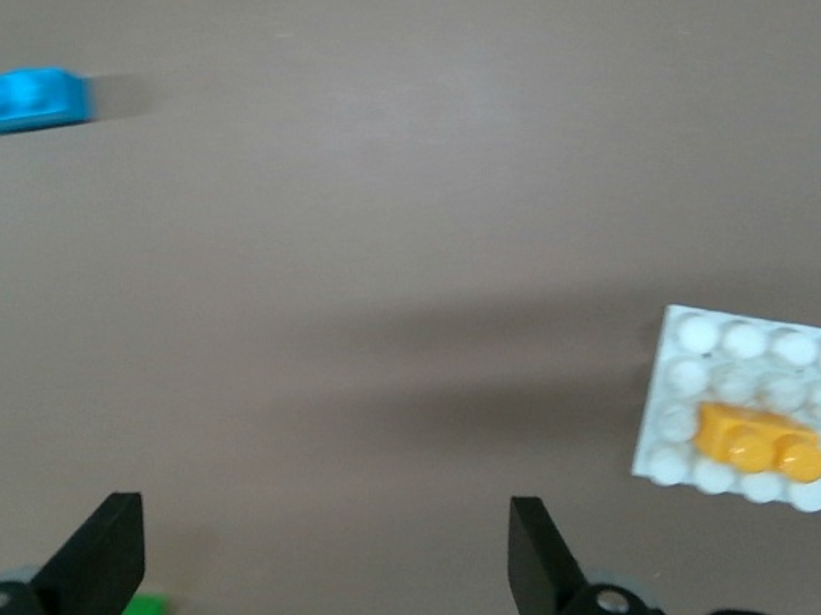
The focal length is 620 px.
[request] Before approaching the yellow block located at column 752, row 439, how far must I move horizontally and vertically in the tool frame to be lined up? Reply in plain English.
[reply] The sideways and vertical offset from the gripper's axis to the yellow block located at column 752, row 439 is 25.4 cm right and 6.2 cm down.
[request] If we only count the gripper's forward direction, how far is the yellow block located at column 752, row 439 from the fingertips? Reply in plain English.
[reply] Along where the gripper points, the separation between its tips and the yellow block located at column 752, row 439 is 22.2 cm.
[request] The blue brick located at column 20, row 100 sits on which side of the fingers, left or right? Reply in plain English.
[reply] With the gripper as reference, the blue brick located at column 20, row 100 sits to the left.
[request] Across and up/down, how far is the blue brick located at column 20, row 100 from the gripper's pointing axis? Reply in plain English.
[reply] The sideways and vertical offset from the gripper's axis to the blue brick located at column 20, row 100 is 23.2 cm left and 16.0 cm up.
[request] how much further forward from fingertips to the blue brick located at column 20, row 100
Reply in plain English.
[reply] The forward offset of the blue brick located at column 20, row 100 from the gripper's fingertips along the gripper's axis is 27.9 cm.
